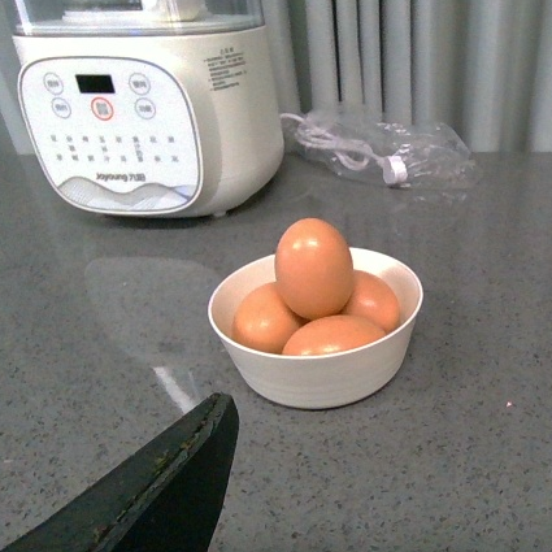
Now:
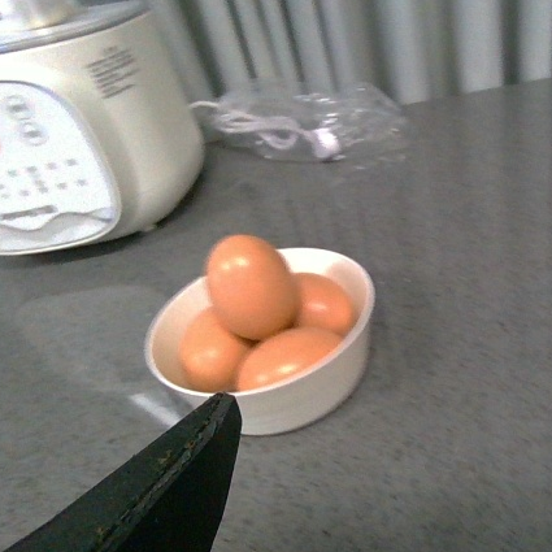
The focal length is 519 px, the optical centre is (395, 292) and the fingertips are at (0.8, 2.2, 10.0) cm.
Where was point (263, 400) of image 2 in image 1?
[302, 370]
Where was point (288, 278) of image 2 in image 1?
[350, 269]
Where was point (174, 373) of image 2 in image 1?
[228, 330]
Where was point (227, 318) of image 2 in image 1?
[287, 293]
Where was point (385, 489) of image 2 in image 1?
[400, 476]
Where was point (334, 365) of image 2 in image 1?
[374, 354]
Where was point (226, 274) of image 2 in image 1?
[295, 251]
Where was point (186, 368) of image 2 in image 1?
[239, 328]
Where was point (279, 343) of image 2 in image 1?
[329, 324]
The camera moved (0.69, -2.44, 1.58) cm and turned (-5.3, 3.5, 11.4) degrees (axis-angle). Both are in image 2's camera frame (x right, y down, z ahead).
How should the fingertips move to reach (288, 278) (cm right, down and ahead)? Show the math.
Same point in image 1: (350, 269)
Lens distortion: small
Corrected for the turn = (350, 269) rotated by (5.3, -3.5, -11.4) degrees = (309, 233)
Disparity in y = 233 - 278 = -45 px
Pixels from centre = 233 - 292 = -59 px
Depth = (focal length * move down - pixels from centre * move ahead) / disparity = (519 * (-2.44) - (-59) * 1.58) / (-45) = (-1266.36 - (-93.22)) / (-45) = -1173.14 / (-45) = 26.1 cm
Right of the camera = (x - centre x) * depth / focal length = (288 - 395) * 26.1 / 519 = -5.4 cm
Down from the camera = (y - centre y) * depth / focal length = (278 - 292) * 26.1 / 519 = -0.7 cm
Offset = (right, down, depth) - fingertips = (-5.4, -0.7, 26.1) - (0.8, 2.2, 10.0) = (-6.2, -2.9, 16.1) cm
Between the fingers? no
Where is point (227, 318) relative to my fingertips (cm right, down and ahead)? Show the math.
Same point in image 1: (287, 293)
Lens distortion: small
Corrected for the turn = (287, 293) rotated by (5.3, -3.5, -11.4) degrees = (251, 270)
Disparity in y = 270 - 318 = -48 px
Pixels from centre = 270 - 292 = -22 px
Depth = (focal length * move down - pixels from centre * move ahead) / disparity = (519 * (-2.44) - (-22) * 1.58) / (-48) = (-1266.36 - (-34.76)) / (-48) = -1231.6 / (-48) = 25.7 cm
Right of the camera = (x - centre x) * depth / focal length = (227 - 395) * 25.7 / 519 = -8.3 cm
Down from the camera = (y - centre y) * depth / focal length = (318 - 292) * 25.7 / 519 = 1.3 cm
Offset = (right, down, depth) - fingertips = (-8.3, 1.3, 25.7) - (0.8, 2.2, 10.0) = (-9.1, -0.9, 15.7) cm
Between the fingers? no
